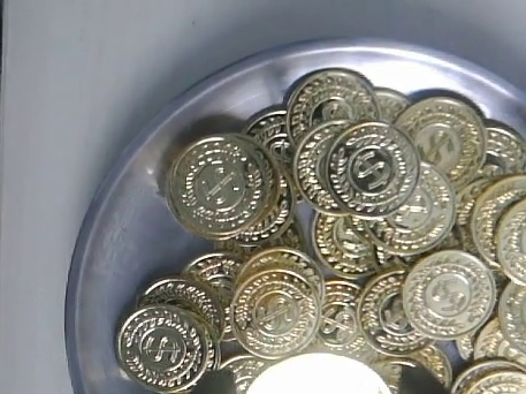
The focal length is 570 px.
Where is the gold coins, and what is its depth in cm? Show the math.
Pixel: (447, 290)
Edges: (404, 311), (493, 277)
Size in pixels = √((493 - 404)² + (311 - 277)²) = 95 px
True size ≈ 3.5 cm
Depth = focal length · true size / size in pixels = 570 · 3.5 / 95 = 21.0 cm
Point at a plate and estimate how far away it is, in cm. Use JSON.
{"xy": [113, 237], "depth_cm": 20.6}
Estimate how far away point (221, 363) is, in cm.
21.4
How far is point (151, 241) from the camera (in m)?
0.209
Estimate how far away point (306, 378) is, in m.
0.113
